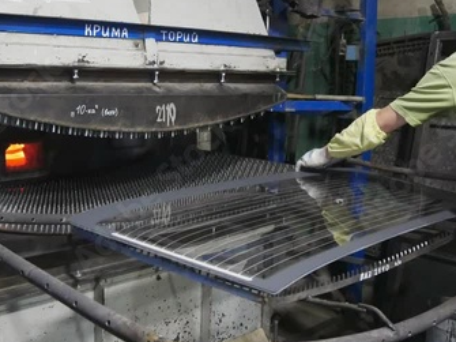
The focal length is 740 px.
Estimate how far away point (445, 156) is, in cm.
382.2
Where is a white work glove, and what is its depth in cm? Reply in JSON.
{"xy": [316, 160], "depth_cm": 292.8}
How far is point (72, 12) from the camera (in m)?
2.71
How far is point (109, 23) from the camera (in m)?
2.76
